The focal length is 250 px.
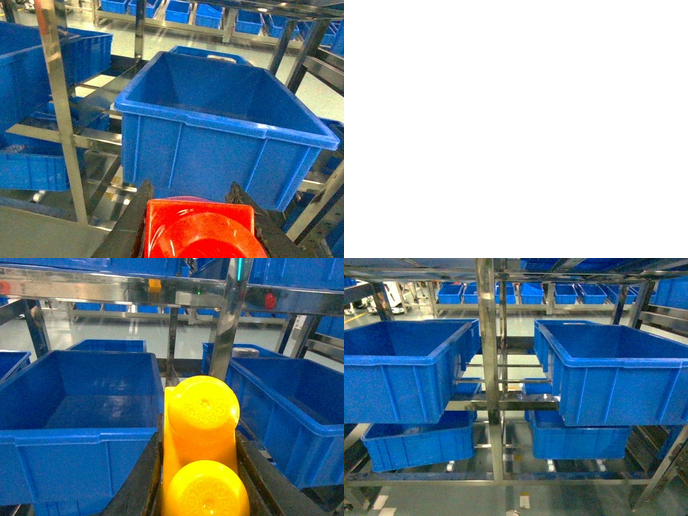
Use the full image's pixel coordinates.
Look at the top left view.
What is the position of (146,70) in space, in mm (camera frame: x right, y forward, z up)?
(-59, 559, 132)

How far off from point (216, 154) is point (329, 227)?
0.572 metres

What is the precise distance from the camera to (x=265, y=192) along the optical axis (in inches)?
17.24

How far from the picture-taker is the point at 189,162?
0.421 metres

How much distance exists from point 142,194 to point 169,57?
2.527 feet

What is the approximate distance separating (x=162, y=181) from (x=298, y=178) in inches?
9.26

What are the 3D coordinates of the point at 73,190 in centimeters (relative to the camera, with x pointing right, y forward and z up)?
(-30.1, 74.2, -19.0)

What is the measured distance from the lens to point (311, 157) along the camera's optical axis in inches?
15.51

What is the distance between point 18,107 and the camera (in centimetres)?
58.7

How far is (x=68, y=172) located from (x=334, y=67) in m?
1.002

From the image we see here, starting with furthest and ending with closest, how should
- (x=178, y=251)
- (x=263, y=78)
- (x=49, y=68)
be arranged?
(x=263, y=78) > (x=49, y=68) > (x=178, y=251)

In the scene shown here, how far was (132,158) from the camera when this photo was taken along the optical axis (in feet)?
1.418

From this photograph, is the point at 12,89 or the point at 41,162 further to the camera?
the point at 41,162

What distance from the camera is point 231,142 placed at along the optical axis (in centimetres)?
39.1

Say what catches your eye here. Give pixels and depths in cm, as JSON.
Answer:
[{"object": "blue crate", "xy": [213, 159], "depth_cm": 41.2}, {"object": "red block", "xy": [200, 235], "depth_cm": 6.3}]

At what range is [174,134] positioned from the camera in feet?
1.301

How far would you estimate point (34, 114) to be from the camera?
73.9 cm

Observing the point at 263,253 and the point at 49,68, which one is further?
the point at 49,68
